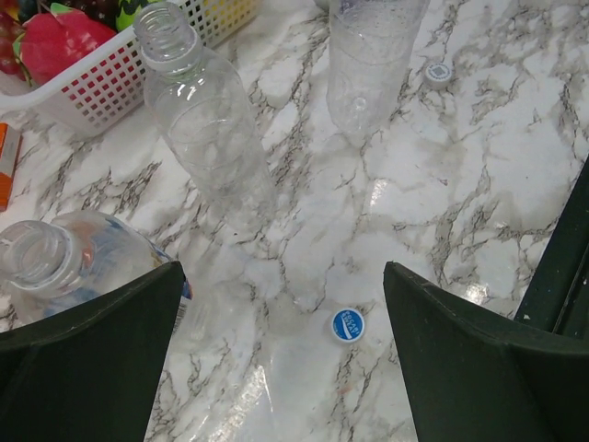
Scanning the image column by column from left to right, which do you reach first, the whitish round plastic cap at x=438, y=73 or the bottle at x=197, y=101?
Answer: the bottle
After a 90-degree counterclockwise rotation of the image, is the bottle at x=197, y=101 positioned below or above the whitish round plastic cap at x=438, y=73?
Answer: below
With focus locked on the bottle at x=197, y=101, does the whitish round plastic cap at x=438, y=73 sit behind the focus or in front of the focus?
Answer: behind the focus
